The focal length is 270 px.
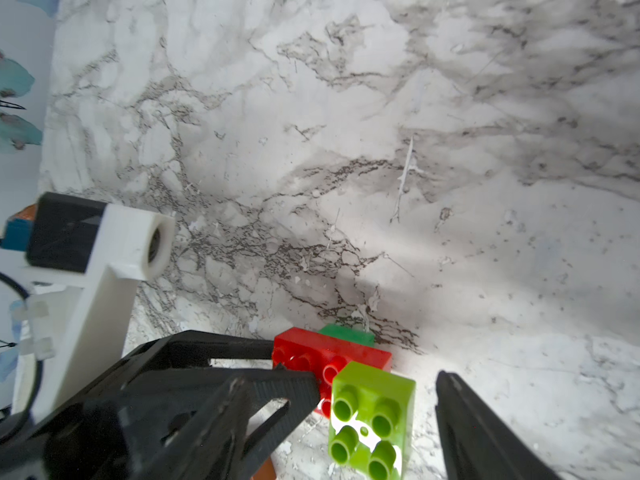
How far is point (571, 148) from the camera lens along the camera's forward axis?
0.388ft

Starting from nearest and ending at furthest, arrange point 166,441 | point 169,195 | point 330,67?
point 166,441
point 330,67
point 169,195

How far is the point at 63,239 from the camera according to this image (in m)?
0.122

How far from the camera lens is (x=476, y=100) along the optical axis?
13.8cm

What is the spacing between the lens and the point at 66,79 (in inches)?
14.86

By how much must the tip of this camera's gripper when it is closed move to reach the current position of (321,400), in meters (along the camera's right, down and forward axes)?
(-0.006, 0.023, 0.037)

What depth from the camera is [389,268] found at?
0.529 feet

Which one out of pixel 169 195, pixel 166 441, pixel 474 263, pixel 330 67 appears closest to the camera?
pixel 166 441

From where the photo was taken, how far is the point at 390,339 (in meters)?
0.161

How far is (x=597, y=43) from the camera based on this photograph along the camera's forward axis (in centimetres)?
11.4

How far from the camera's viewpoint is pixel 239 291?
22.2cm

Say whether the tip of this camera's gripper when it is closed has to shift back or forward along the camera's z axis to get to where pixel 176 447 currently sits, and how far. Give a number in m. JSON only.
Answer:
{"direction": "back", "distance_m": 0.028}

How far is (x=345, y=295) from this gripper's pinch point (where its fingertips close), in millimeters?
83

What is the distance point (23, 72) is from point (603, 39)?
67.0 centimetres

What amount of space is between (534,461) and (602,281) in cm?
10.0

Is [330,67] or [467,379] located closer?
[467,379]

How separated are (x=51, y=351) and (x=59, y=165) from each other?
378 millimetres

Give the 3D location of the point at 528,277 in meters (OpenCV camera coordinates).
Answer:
(0.103, 0.017, 0.127)

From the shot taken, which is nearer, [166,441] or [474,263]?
[166,441]

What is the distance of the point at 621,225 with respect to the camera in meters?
0.110

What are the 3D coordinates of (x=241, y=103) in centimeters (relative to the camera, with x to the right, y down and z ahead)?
(-6.3, -10.4, 22.3)

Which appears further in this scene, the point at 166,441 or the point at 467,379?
the point at 467,379

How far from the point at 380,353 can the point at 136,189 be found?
11.52 inches

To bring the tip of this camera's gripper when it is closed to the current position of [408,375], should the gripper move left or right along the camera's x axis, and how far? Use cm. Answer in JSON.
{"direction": "right", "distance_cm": 4.6}

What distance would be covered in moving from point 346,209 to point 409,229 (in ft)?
0.139

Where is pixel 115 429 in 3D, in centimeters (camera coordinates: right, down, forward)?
(-7.4, 6.5, 10.4)

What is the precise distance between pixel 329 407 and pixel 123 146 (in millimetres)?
331
